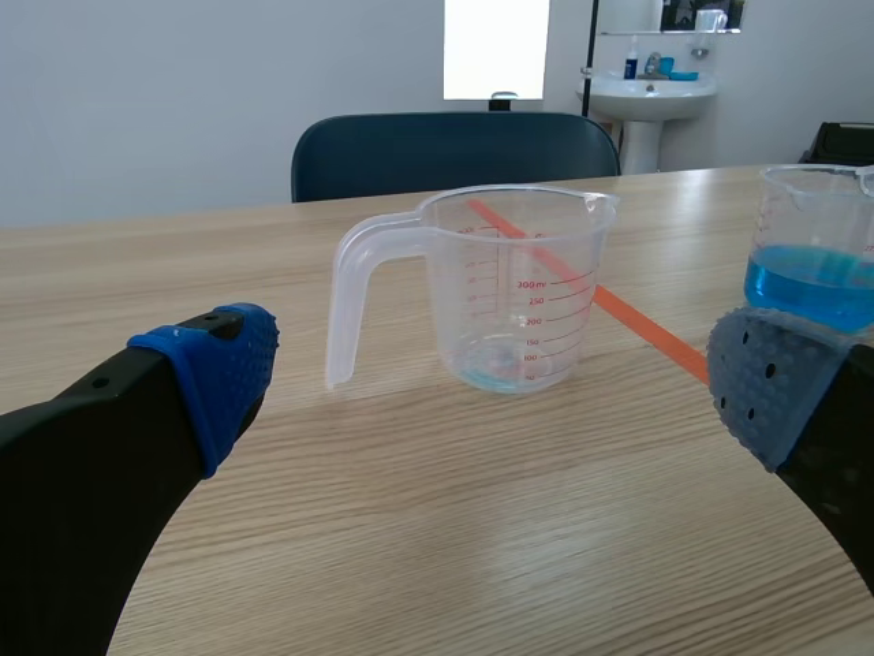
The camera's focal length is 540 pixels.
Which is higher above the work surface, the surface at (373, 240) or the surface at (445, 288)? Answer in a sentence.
It's the surface at (373, 240).
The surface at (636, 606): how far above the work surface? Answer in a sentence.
It's 0.0 centimeters up.
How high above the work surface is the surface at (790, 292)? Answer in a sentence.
Its height is 2.8 centimeters.
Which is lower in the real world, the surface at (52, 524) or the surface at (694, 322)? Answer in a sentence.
The surface at (694, 322) is lower.
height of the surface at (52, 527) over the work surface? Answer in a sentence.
Its height is 10.9 centimeters.
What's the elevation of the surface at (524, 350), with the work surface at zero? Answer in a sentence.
Its height is 2.9 centimeters.
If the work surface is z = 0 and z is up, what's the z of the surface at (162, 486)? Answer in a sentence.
Its height is 9.9 centimeters.
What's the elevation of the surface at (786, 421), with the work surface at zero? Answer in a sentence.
Its height is 10.4 centimeters.
